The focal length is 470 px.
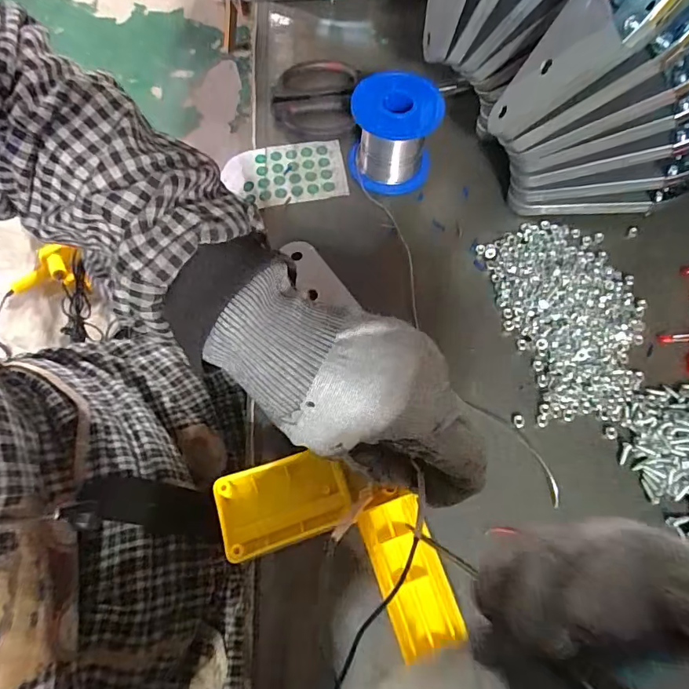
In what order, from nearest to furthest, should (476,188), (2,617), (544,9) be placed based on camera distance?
(2,617) → (544,9) → (476,188)

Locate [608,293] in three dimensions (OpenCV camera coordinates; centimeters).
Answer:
(18.4, -3.7, 32.8)

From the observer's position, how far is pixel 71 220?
0.232 meters

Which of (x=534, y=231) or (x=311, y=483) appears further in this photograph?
(x=534, y=231)

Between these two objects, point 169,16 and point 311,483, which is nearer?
point 311,483

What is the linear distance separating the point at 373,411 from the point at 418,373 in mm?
28

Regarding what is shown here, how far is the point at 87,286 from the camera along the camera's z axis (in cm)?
119.7

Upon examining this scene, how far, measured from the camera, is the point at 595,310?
0.318 m

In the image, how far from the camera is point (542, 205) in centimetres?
34.8

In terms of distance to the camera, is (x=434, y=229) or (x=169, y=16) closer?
(x=434, y=229)

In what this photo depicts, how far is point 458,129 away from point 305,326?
28.3 centimetres

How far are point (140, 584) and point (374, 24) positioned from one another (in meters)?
0.511

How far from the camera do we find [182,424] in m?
0.427

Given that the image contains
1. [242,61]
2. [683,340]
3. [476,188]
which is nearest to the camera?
[683,340]

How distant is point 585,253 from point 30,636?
0.387 m

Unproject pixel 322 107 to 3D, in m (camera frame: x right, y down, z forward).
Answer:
(-0.020, -0.211, 0.396)

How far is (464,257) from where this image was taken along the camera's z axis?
0.348 m

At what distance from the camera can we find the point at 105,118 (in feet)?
0.780

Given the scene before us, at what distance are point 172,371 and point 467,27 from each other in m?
0.383

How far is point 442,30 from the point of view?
0.970 ft

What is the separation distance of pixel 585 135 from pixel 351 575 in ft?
0.983

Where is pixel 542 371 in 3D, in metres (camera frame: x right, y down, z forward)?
(0.131, 0.016, 0.315)

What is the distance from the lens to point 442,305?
340 millimetres
